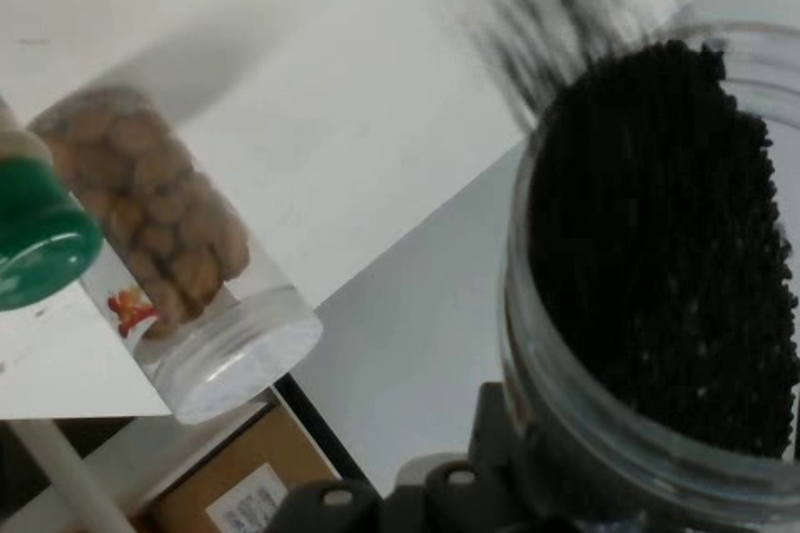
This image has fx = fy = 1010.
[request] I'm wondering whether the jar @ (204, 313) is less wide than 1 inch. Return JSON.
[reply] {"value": false}
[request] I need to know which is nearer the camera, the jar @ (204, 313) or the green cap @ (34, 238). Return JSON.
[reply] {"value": "green cap"}
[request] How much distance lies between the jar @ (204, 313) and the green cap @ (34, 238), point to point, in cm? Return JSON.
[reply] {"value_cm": 11.9}
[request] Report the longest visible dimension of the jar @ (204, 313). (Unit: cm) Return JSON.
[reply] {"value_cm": 13.1}
